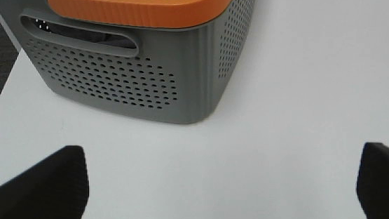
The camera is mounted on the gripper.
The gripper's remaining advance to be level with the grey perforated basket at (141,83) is 24 centimeters.
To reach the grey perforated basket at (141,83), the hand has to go left.
